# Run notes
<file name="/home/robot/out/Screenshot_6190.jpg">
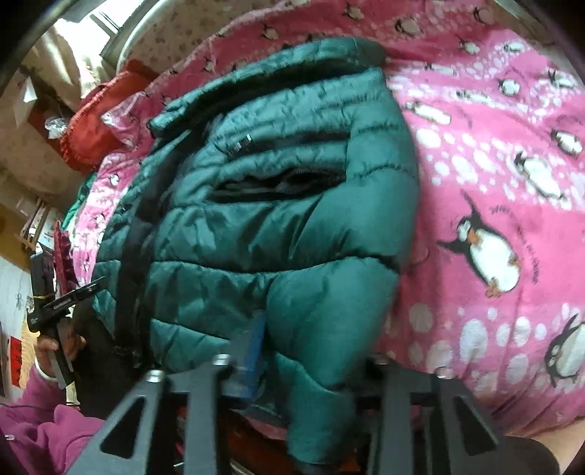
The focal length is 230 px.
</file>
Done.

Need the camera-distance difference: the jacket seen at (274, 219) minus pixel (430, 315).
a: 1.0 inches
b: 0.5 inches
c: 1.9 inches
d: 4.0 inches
a
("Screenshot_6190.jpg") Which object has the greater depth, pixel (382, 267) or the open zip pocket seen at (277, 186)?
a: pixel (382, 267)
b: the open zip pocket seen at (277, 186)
b
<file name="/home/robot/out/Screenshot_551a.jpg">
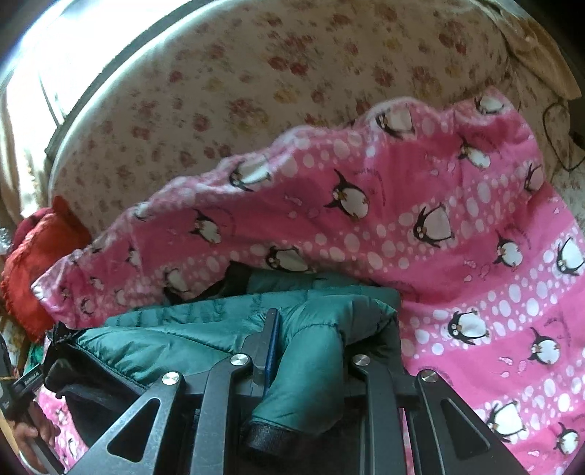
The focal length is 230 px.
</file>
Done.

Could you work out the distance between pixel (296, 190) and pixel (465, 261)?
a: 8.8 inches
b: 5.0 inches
a
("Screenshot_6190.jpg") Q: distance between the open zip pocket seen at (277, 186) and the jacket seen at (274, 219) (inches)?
1.1 inches
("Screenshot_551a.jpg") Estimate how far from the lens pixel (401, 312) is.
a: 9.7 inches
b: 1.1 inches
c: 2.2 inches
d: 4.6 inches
a
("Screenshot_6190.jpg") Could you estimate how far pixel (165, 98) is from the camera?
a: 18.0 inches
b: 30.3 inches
a
